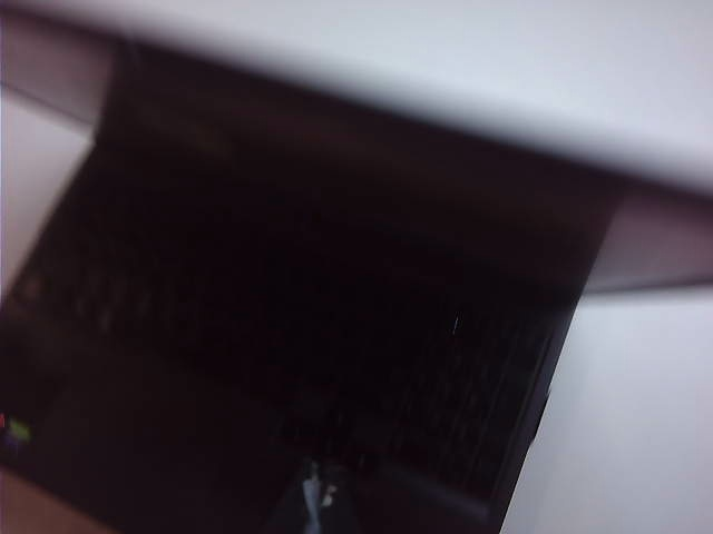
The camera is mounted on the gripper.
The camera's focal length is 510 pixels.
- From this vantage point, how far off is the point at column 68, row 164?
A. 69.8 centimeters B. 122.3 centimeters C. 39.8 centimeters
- C
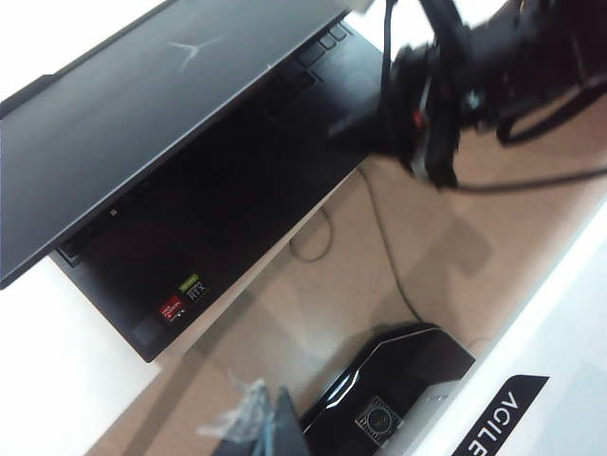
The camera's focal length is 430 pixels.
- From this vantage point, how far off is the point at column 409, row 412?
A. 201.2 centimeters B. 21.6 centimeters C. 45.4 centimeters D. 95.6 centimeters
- D
